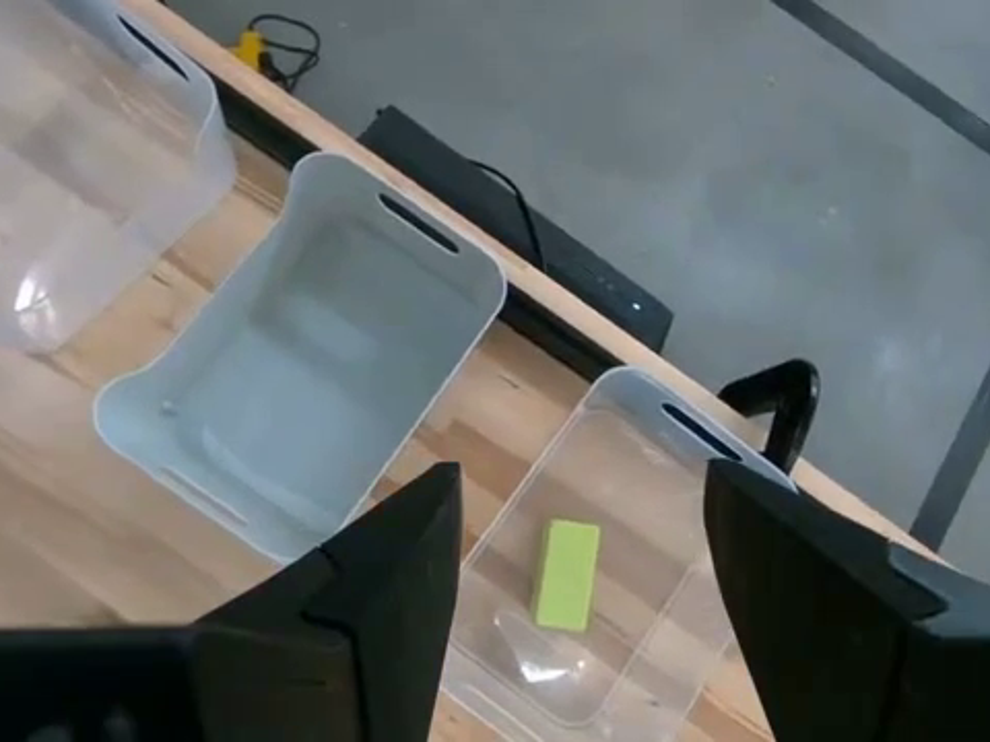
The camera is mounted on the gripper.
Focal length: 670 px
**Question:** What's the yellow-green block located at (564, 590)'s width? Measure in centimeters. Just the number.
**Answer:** 3.2

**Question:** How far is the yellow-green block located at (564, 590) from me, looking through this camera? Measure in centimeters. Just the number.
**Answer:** 38.6

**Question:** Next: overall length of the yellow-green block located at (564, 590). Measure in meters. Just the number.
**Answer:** 0.059

